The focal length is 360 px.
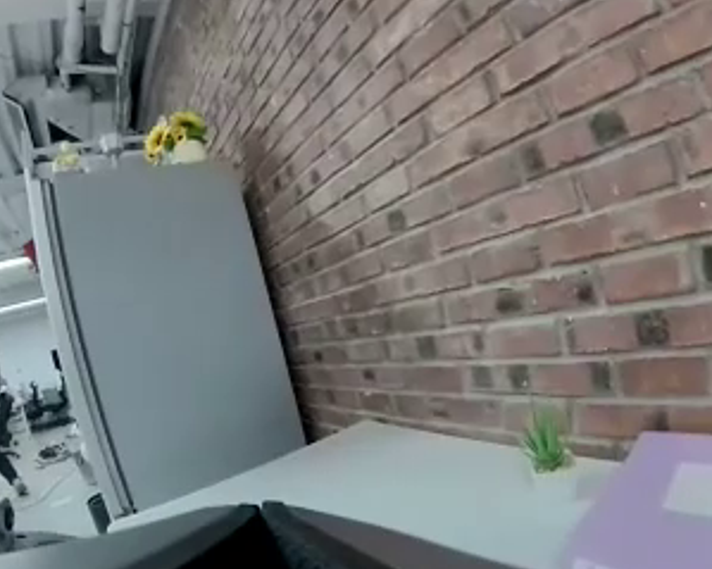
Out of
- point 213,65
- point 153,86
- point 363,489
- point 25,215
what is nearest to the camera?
point 363,489

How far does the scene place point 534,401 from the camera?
1.722 ft

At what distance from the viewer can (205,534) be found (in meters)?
0.072

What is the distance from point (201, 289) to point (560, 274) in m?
0.752

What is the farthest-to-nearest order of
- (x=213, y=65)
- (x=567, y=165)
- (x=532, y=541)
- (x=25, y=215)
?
(x=25, y=215), (x=213, y=65), (x=567, y=165), (x=532, y=541)

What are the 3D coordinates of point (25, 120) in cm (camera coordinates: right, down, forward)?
(-190.3, -108.7, 152.5)

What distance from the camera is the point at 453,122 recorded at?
0.552m

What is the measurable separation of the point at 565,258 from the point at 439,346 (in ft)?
0.867

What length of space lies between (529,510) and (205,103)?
4.798 ft

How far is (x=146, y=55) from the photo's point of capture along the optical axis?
5.649 ft

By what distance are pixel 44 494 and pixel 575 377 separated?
13.029 ft

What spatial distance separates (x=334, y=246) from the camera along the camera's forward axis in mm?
822

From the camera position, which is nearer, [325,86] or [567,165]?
[567,165]

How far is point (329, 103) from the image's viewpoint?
2.429 feet

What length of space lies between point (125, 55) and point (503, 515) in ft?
7.345

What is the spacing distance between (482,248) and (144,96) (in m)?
2.263

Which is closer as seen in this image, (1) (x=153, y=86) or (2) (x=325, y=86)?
(2) (x=325, y=86)

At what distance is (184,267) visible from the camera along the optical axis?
2.708 ft

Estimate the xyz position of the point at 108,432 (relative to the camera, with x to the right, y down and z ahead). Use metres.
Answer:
(-0.540, 0.325, 0.629)

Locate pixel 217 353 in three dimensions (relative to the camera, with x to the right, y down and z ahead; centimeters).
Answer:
(-34.0, 17.0, 83.6)

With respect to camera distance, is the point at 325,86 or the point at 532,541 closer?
the point at 532,541

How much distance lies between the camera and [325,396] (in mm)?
953

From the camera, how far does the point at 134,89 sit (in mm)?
1915
